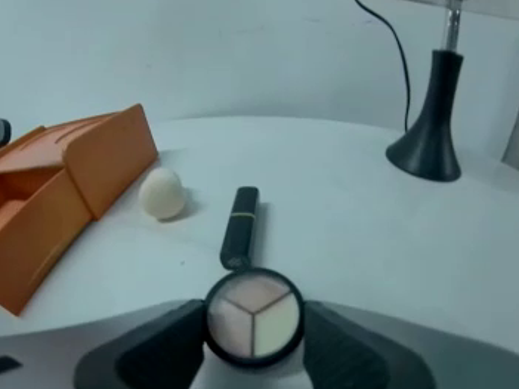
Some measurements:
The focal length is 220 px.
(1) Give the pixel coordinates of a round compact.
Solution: 255,320
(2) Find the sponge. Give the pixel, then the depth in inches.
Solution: 163,195, 7.3 inches
